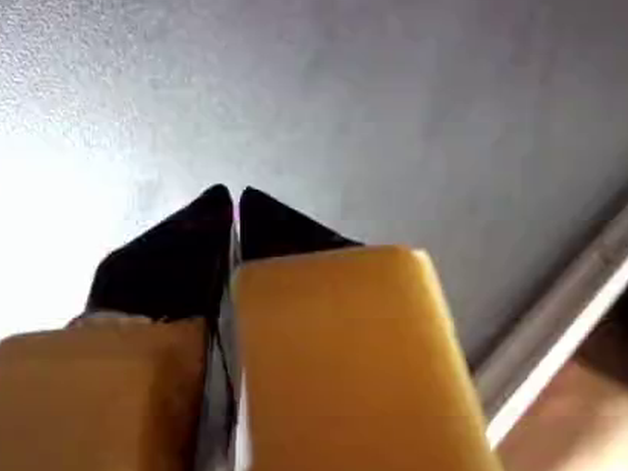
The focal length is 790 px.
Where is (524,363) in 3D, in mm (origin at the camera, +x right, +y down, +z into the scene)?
(125, 76, 464)

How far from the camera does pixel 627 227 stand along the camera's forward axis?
0.474 m

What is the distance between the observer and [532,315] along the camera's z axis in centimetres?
46.4

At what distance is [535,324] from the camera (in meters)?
0.465

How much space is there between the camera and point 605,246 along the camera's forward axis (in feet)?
1.548

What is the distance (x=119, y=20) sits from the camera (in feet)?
0.691

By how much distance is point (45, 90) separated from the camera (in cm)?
20.9

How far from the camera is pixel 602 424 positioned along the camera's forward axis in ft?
1.890

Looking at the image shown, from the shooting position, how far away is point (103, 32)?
21.0cm

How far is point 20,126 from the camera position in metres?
0.209
